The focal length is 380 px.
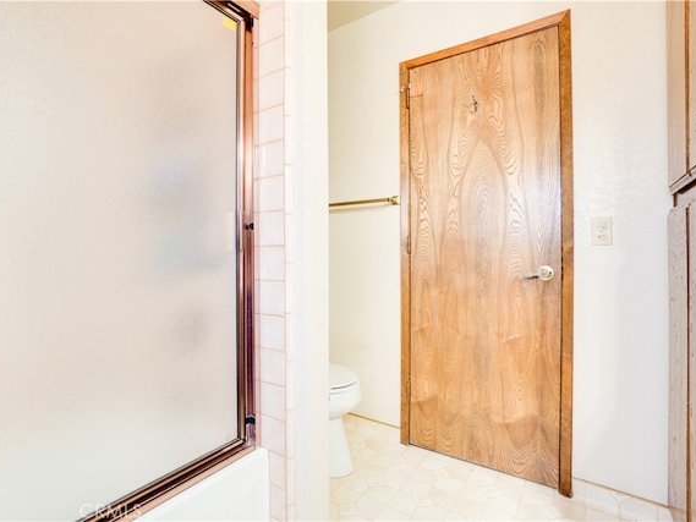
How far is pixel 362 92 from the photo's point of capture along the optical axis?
2.13 meters

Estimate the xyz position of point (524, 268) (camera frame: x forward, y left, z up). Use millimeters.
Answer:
(1696, -775, -32)

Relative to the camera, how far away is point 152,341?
2.90ft

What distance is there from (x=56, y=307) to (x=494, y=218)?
1628mm

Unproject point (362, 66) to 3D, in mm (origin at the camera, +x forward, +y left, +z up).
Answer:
(2129, -81, 1085)

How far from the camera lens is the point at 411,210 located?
77.5 inches

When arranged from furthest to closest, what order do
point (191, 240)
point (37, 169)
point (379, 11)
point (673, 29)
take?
point (379, 11), point (673, 29), point (191, 240), point (37, 169)

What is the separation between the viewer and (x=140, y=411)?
87 centimetres

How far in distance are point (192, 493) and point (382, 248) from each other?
144cm

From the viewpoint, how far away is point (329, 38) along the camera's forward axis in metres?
2.27

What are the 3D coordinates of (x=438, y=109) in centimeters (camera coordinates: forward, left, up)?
(188, -44, 74)

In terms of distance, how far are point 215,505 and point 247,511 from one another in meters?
0.12

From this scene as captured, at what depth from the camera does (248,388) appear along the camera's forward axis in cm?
111

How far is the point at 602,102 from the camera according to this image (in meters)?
1.53

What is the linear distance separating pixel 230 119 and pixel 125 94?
277mm

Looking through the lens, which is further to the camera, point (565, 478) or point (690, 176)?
point (565, 478)

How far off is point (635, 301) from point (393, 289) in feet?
3.38

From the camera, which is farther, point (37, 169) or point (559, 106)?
point (559, 106)

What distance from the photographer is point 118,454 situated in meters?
0.83

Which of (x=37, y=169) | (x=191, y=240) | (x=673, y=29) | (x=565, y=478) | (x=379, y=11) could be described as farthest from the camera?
(x=379, y=11)

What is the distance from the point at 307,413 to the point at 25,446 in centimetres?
62

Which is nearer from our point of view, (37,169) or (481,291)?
(37,169)

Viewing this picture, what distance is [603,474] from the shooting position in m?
1.54
